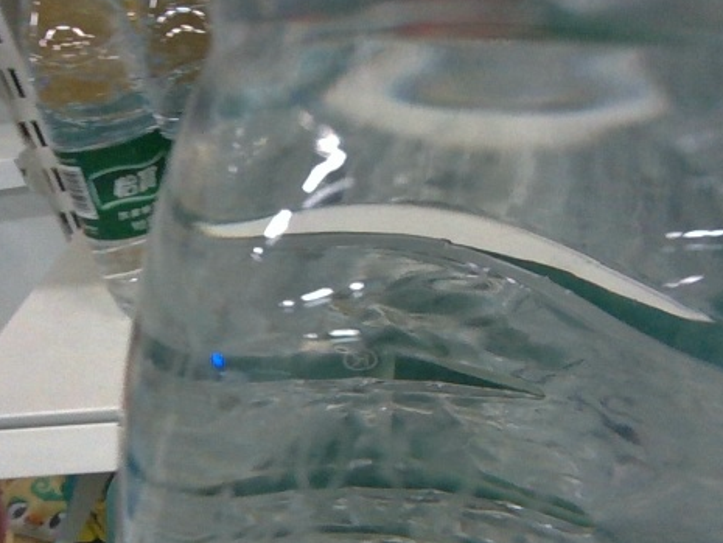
Depth-wise, of the point at (129,58) and the point at (73,319), the nearer is the point at (129,58).
The distance from the camera to the point at (50,534) minus the distance to the point at (64,318) comes out to ten centimetres.
The camera sees the point at (58,133) at a depth of thirty-three centimetres.
The point at (47,497) lies at roughly fifty-four centimetres from the camera.
The distance between the lens and the point at (42,175) is sixty-three centimetres.
A straight line from the point at (64,318) to the point at (47,497) would be twenty-three centimetres long.
